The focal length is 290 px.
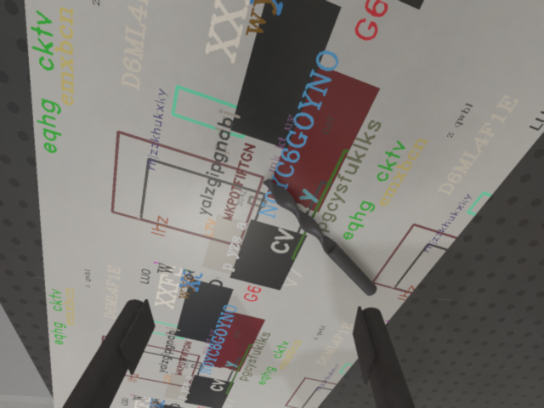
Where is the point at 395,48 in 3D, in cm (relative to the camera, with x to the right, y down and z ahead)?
(4.7, -5.9, 11.1)

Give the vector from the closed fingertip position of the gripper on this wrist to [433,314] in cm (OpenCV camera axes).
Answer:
(11.1, 2.9, 7.7)

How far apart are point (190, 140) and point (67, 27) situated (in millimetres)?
59

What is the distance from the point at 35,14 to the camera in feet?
0.350

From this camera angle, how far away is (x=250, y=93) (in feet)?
0.393

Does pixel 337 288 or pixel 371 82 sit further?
pixel 337 288

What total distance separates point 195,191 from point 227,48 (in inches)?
2.58

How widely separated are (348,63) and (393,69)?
1.8 centimetres

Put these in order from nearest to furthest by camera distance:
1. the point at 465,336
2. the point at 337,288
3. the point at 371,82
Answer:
1. the point at 371,82
2. the point at 337,288
3. the point at 465,336

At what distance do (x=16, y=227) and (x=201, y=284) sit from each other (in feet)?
0.337

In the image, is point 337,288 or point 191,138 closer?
point 191,138

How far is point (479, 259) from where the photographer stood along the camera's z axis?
16.3 cm

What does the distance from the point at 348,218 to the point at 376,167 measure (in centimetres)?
3.0

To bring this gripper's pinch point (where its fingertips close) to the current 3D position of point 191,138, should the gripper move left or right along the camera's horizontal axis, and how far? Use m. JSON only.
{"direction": "left", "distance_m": 0.028}

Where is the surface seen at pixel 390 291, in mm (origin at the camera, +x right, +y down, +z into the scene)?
(72, 53, 176)

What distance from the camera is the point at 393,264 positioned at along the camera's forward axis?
165 millimetres

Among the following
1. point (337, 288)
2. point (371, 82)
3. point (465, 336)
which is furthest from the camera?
point (465, 336)

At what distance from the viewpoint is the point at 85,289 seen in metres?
0.177

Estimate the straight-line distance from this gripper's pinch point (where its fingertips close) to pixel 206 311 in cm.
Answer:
8.9

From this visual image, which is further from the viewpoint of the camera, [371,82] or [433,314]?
[433,314]

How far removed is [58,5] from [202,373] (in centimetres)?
23.4

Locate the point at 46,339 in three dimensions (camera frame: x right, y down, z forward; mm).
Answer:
(-158, 95, 203)

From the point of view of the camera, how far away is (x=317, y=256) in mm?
163

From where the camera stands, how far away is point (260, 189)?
0.142m

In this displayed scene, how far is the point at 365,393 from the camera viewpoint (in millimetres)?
233

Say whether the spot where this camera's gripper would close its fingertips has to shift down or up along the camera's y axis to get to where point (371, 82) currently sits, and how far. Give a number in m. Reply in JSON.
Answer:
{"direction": "up", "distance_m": 0.092}

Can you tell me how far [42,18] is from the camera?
4.22 inches
